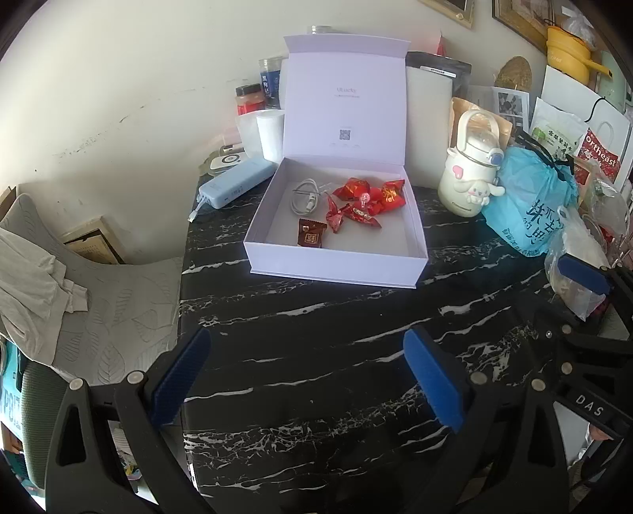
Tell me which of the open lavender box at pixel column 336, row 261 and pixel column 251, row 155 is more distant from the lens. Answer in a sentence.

Of the open lavender box at pixel column 336, row 261 and pixel column 251, row 155, the more remote from the camera is pixel column 251, row 155.

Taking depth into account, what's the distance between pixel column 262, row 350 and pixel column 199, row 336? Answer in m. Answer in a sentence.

distance from pixel column 262, row 350 to pixel column 199, row 336 is roughly 0.179 meters

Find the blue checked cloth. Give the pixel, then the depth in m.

I can't tell, because I don't see any blue checked cloth.

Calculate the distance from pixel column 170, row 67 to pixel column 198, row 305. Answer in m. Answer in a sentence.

The segment joining pixel column 170, row 67 and pixel column 198, row 305 has a length of 0.562 meters.

